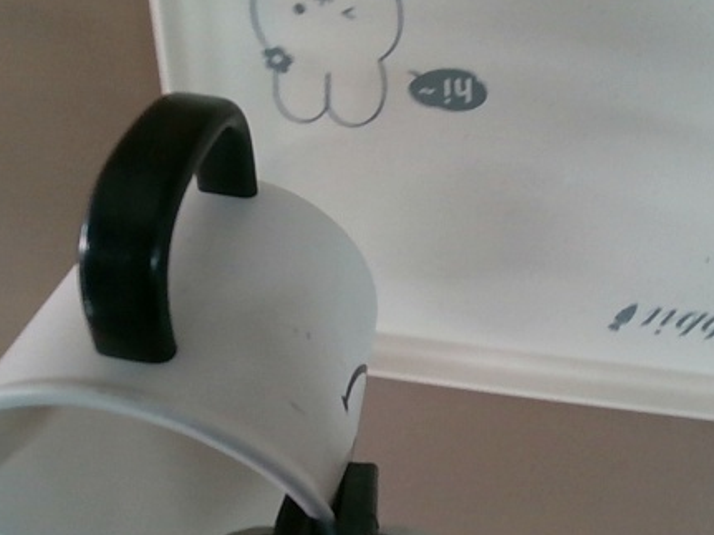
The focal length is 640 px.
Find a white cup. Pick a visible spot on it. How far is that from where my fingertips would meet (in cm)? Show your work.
Where the fingertips would meet: pixel (336, 499), depth: about 16.4 cm
White cup: pixel (90, 456), depth: about 18.0 cm
Ahead = object depth - fingertip depth = 18.0 - 16.4 = 1.6 cm
Right of the fingertips: about -7.0 cm
Down from the fingertips: about -0.6 cm
Total distance = sqrt(ahead^2 + right^2 + down^2) = sqrt(1.6^2 + (-7.0)^2 + (-0.6)^2) = 7.2 cm
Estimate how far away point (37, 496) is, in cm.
16.5
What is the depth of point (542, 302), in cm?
28.2
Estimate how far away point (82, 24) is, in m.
0.236
